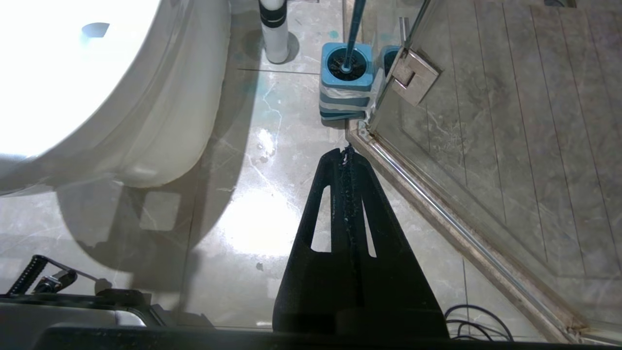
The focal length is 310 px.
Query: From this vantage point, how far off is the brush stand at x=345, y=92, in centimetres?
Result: Approximately 57.8 cm.
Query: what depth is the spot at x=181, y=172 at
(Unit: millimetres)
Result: Approximately 658 mm.
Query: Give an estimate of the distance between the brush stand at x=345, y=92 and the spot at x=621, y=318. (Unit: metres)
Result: Approximately 0.575 m.
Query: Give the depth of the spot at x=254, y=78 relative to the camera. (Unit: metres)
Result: Approximately 0.766 m.
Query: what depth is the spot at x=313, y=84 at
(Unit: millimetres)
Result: Approximately 761 mm.
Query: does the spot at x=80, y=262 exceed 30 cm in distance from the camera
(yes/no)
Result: Yes.
